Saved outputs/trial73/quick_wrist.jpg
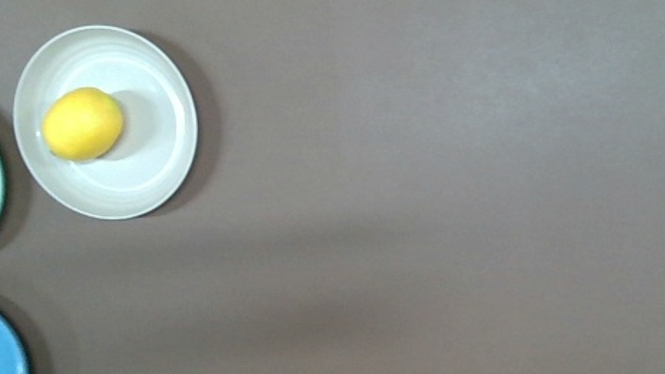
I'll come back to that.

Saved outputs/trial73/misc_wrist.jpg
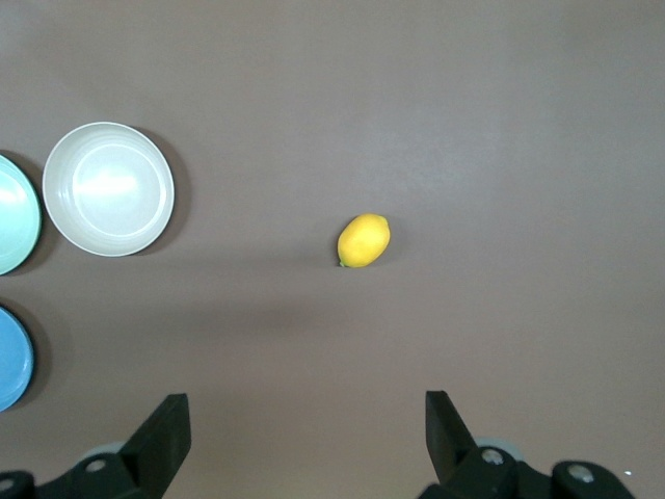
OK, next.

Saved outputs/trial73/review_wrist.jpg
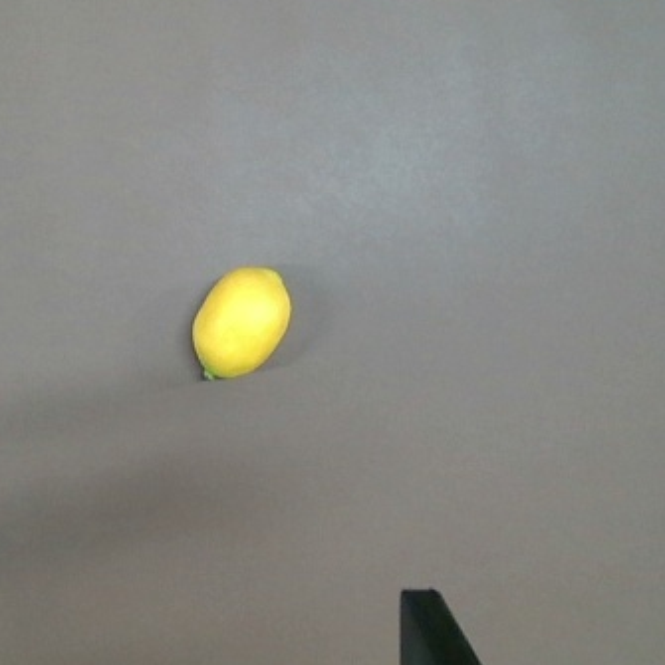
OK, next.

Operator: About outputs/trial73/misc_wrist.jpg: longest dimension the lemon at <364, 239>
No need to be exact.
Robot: 93 millimeters
